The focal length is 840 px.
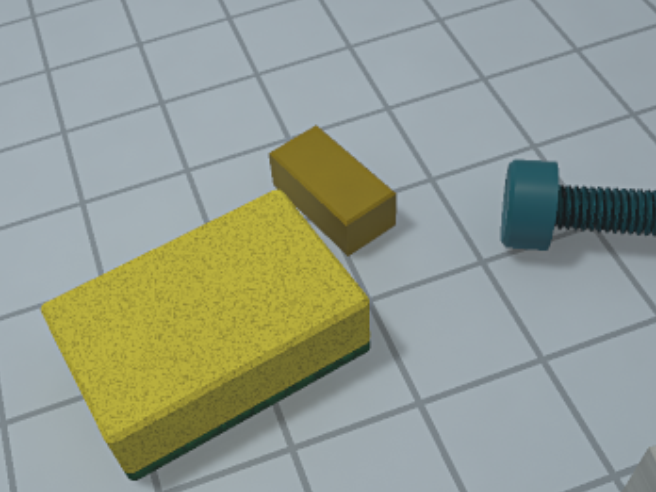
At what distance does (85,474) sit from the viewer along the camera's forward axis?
0.319m

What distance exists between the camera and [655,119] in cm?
42.1

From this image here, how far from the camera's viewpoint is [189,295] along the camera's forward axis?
12.79 inches

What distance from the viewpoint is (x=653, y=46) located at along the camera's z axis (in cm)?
45.4

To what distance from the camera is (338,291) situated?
1.057 ft

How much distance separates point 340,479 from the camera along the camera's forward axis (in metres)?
0.312
